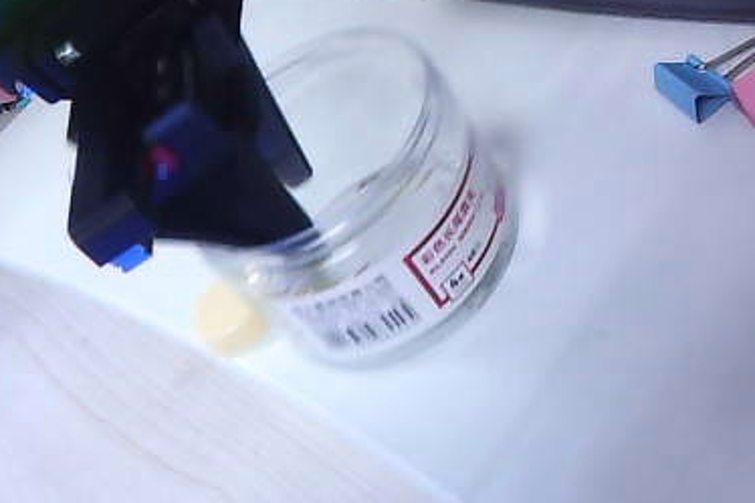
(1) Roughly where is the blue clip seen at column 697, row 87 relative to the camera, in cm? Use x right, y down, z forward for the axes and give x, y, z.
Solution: (10.6, -5.1, 30.6)
